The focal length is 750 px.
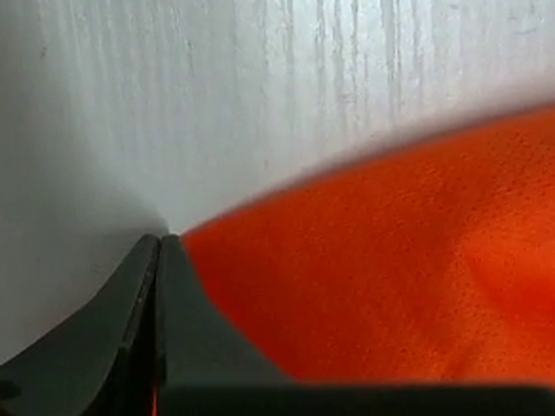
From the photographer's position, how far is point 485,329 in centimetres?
14.8

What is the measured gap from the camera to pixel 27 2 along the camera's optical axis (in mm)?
124

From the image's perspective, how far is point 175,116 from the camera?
138 mm

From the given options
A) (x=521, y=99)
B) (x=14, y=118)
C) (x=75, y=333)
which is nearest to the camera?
(x=75, y=333)

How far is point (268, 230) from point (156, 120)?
0.101 ft

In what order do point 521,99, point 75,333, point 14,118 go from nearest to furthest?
point 75,333, point 14,118, point 521,99

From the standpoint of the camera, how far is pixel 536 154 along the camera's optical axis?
14.4cm

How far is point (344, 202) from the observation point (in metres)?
0.147

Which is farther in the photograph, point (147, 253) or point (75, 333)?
point (147, 253)

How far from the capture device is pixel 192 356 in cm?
8.8

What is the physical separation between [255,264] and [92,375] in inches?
2.68

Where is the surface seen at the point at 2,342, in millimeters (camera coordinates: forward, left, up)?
(149, 56, -28)

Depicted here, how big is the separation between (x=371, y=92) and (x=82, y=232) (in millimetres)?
62

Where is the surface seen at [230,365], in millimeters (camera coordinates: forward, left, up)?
(86, 5, -18)

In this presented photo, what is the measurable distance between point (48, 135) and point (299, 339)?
0.061 m

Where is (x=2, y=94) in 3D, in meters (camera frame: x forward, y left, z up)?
(0.129, 0.050, 0.021)

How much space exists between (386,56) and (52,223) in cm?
7.2

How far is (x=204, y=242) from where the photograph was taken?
0.147 m

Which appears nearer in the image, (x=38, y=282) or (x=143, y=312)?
(x=143, y=312)

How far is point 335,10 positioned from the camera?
0.137 metres

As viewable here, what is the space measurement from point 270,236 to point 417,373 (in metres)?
0.037

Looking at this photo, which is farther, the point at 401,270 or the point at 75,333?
the point at 401,270

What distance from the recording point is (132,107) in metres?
0.136
